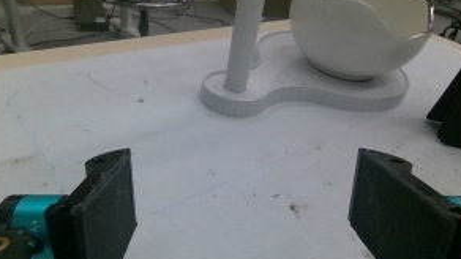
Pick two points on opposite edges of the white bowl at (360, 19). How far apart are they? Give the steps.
True size ≈ 13.1 cm
Edges: (292, 30), (430, 30)
Size in pixels = 430 − 292 = 138 px
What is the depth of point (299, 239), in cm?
20.1
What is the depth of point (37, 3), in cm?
210.9
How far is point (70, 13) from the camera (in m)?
2.098
